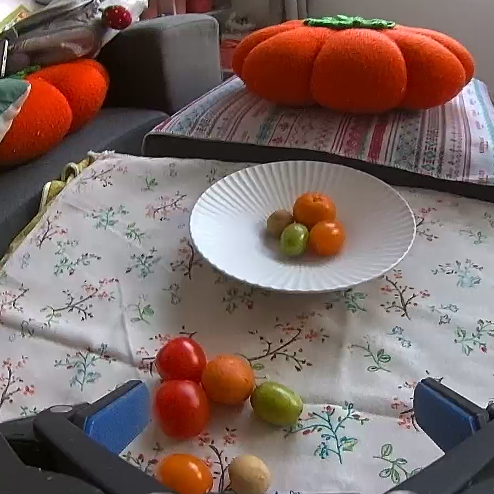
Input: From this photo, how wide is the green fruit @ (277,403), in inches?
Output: approximately 1.4 in
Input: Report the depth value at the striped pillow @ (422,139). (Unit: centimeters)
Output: approximately 47.3 cm
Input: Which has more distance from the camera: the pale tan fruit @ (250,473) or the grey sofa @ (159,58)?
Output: the grey sofa
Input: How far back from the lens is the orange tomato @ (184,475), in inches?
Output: approximately 8.5 in
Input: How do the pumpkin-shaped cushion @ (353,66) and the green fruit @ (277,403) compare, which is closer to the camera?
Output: the green fruit
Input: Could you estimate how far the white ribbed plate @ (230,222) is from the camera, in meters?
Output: approximately 0.398 m
